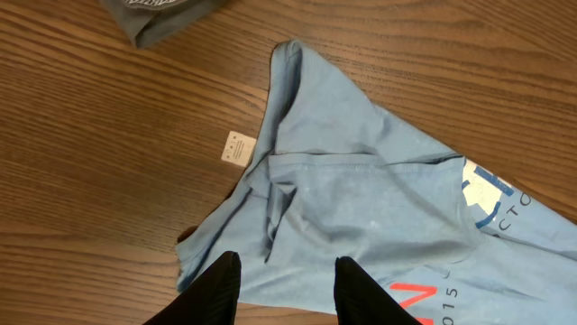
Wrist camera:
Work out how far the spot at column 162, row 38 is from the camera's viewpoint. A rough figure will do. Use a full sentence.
The distance from the camera to the spot at column 162, row 38 is 22 centimeters.
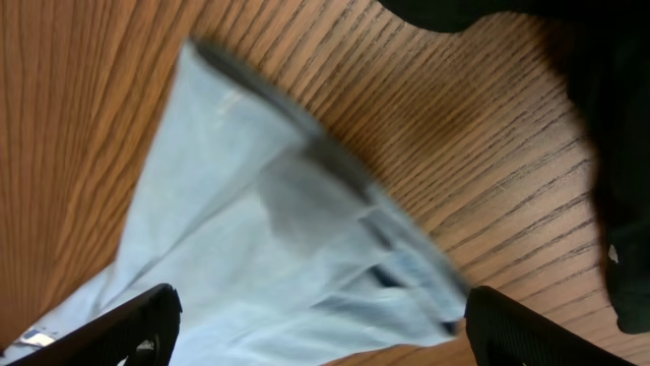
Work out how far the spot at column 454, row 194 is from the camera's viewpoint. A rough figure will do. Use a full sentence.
The distance from the camera to the spot at column 454, row 194 is 14 centimeters.
